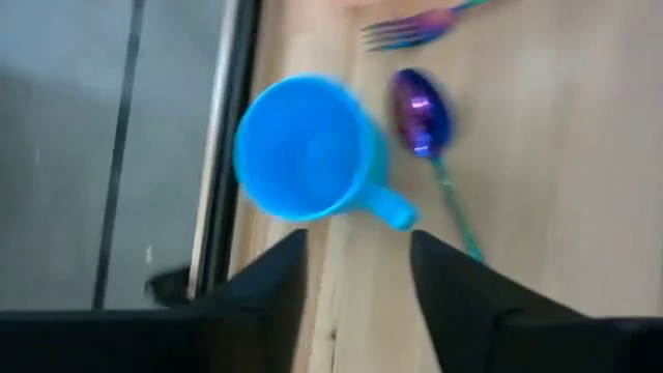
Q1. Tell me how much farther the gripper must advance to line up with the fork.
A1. Around 192 millimetres.

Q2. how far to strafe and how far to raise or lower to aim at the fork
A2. 50 millimetres to the right, 82 millimetres up.

